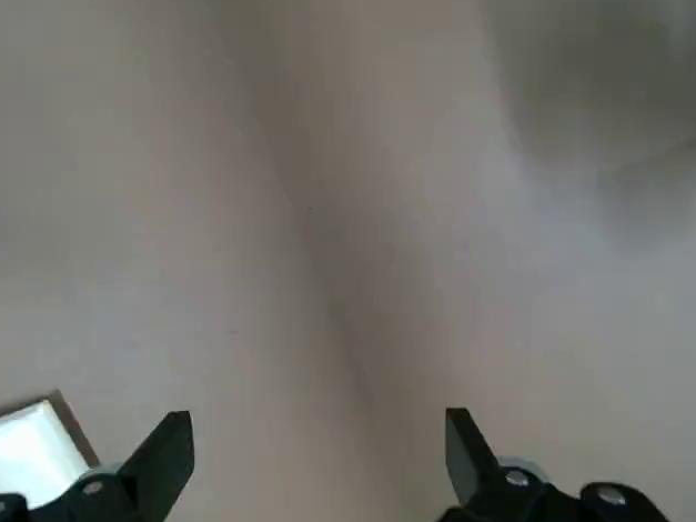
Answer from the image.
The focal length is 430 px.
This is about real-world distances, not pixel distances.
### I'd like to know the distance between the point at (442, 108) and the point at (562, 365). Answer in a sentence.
distance from the point at (442, 108) to the point at (562, 365) is roughly 33.5 centimetres

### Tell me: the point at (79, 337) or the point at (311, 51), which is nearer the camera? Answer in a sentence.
Looking at the point at (79, 337) and the point at (311, 51), what sits nearer the lens is the point at (311, 51).

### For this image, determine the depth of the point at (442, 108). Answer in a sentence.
From the viewpoint of this photo, the point at (442, 108) is 42.4 centimetres away.

